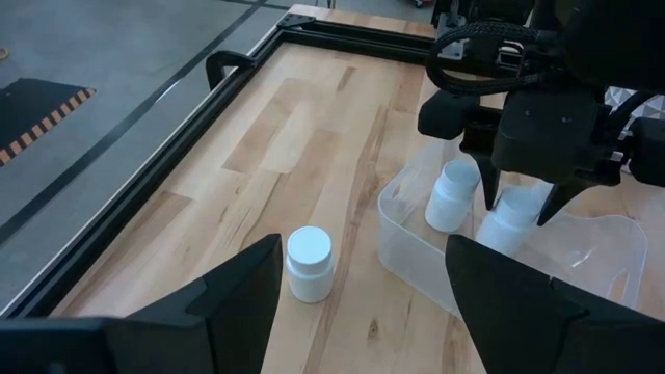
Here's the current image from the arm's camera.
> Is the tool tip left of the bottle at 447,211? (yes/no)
yes
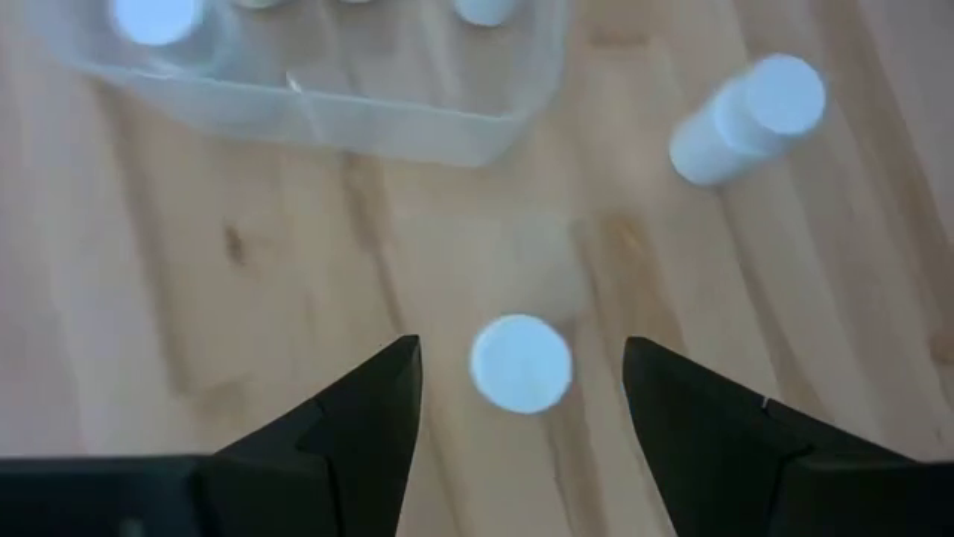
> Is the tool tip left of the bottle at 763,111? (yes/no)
yes
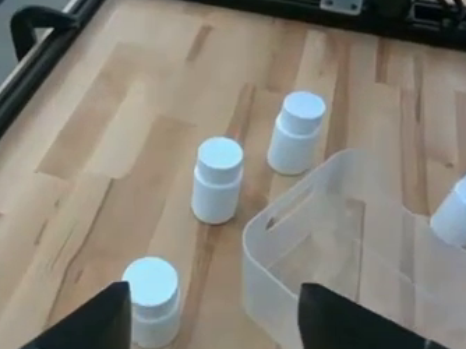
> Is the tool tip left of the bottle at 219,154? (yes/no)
yes
